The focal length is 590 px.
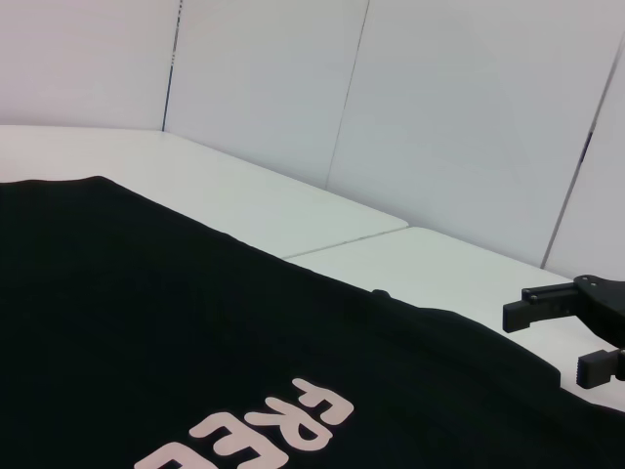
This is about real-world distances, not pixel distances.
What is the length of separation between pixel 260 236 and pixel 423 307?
0.20 meters

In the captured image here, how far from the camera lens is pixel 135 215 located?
0.62m

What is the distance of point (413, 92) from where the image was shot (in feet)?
2.84

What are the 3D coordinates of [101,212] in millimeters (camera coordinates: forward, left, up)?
(607, 208, 25)

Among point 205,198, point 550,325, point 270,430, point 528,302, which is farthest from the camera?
point 205,198

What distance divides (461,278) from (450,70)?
1.048ft

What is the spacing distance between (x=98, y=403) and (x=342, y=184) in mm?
668

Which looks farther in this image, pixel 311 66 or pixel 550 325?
pixel 311 66

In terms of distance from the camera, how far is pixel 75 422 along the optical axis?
1.014 feet

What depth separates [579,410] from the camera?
0.43 metres

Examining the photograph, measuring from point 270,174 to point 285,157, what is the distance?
0.04 metres

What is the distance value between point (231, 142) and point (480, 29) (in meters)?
0.45

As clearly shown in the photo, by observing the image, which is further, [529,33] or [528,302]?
[529,33]

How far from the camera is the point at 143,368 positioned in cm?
36.4

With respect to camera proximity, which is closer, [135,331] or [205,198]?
[135,331]

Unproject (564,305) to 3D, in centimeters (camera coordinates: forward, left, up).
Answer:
(43.9, -19.0, -5.0)

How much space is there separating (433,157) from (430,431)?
1.856 feet

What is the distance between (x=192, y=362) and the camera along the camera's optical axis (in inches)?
14.97

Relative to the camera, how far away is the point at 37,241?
516 mm

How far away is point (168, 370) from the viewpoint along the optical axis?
367mm

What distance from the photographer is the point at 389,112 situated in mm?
890

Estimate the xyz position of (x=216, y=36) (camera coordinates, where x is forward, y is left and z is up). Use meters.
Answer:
(1.020, 0.152, 0.342)

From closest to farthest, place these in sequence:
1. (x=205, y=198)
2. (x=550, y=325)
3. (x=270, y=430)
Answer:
(x=270, y=430)
(x=550, y=325)
(x=205, y=198)
